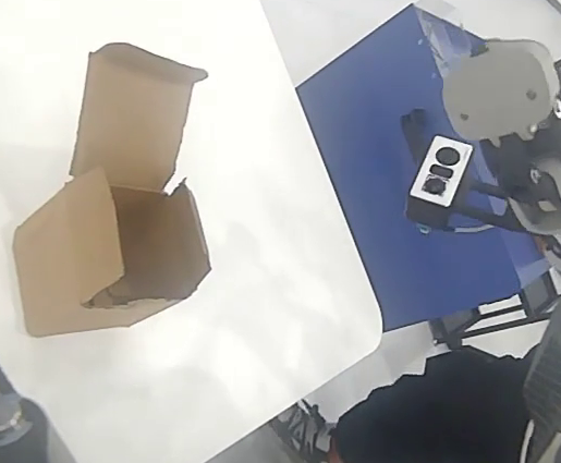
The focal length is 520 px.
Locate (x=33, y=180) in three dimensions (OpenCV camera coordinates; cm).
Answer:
(-19.0, -3.9, 40.9)

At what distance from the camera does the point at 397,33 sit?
71.4 cm

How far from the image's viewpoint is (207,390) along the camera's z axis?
44.6 cm

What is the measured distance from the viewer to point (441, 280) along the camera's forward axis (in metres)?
0.695

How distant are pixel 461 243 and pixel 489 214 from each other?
11.75 inches

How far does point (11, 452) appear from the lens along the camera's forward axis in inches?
2.70

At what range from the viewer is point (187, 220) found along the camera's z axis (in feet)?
1.203

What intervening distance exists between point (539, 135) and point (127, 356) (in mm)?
326

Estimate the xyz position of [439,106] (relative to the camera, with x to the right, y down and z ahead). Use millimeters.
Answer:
(207, -163, 685)

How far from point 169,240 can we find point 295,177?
29.4cm

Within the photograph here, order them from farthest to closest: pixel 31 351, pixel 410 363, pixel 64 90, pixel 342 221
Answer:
1. pixel 410 363
2. pixel 342 221
3. pixel 64 90
4. pixel 31 351

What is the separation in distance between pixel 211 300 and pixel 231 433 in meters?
0.122

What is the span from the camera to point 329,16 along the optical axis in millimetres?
2340

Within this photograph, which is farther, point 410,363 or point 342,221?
point 410,363

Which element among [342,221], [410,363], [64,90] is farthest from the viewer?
[410,363]

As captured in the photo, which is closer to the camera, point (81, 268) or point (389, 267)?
point (81, 268)

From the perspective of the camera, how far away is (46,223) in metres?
0.346

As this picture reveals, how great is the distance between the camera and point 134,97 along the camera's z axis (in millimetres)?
345

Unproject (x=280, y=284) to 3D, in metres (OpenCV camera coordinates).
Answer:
(0.000, 0.057, 0.558)

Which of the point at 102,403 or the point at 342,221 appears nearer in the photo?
the point at 102,403

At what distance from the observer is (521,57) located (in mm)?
247

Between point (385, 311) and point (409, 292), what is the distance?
0.159ft

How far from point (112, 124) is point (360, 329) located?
1.295ft
